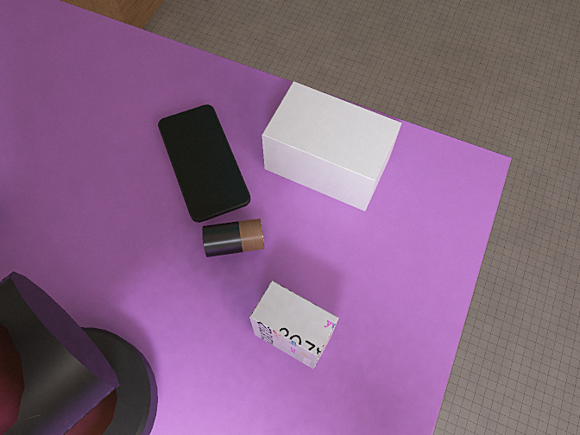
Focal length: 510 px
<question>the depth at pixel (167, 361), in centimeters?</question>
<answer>Approximately 49.7 centimeters</answer>
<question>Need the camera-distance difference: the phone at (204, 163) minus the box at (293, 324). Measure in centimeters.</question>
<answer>Approximately 14.6 centimeters</answer>
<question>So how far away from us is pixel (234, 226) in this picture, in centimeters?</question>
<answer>Approximately 52.1 centimeters</answer>
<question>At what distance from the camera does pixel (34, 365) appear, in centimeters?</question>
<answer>Approximately 29.4 centimeters</answer>
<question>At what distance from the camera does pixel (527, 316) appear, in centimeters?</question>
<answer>Approximately 141.7 centimeters</answer>
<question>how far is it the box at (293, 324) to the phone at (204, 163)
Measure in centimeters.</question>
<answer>Approximately 23.4 centimeters</answer>
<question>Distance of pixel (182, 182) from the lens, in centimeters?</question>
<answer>Approximately 56.9 centimeters</answer>
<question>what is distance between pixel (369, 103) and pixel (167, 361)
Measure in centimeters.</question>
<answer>Approximately 138.2 centimeters</answer>
